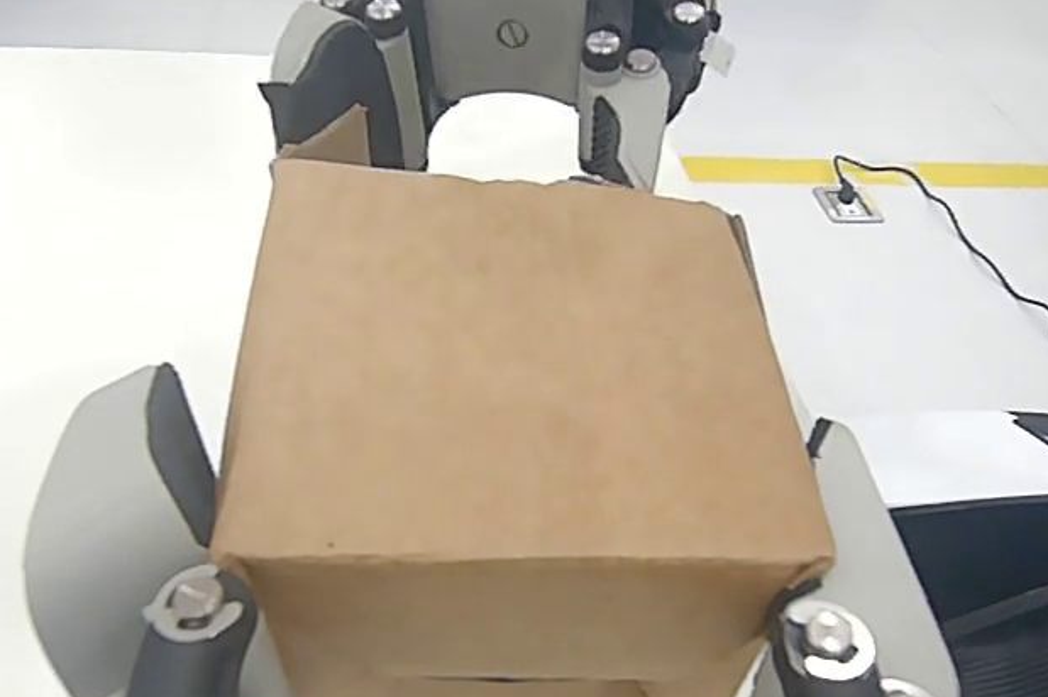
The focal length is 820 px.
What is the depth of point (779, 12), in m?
2.416
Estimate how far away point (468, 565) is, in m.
0.088
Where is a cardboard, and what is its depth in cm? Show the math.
Pixel: (518, 518)
Edge pixels: (223, 464), (825, 516)
Span in pixels = sqrt((825 - 223)**2 + (516 - 464)**2) = 604 px
True span ~ 7.0 cm
Depth = focal length * true span / span in pixels = 820 * 7.0 / 604 = 9.5 cm
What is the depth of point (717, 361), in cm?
11.3
